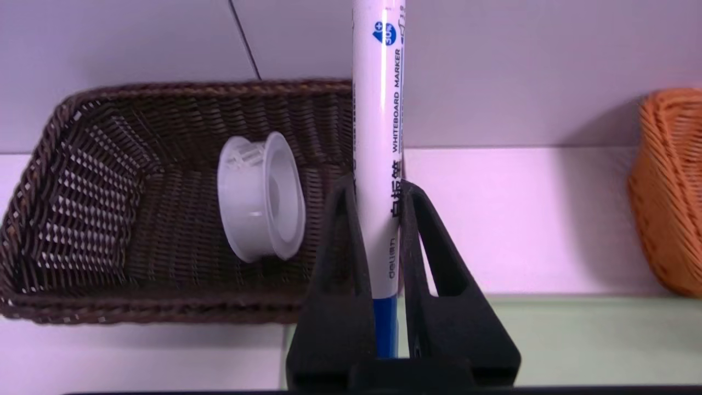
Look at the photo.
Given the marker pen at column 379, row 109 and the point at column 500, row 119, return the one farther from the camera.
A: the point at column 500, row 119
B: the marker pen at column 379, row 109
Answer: A: the point at column 500, row 119
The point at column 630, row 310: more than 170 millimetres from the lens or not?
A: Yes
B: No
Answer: A: Yes
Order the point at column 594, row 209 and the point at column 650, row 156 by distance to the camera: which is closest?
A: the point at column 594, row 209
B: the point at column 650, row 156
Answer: B: the point at column 650, row 156
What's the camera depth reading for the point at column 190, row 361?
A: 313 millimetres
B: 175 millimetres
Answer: A: 313 millimetres
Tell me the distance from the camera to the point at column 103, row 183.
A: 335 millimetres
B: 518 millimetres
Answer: A: 335 millimetres
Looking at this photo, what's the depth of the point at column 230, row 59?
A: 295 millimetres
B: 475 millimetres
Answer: A: 295 millimetres
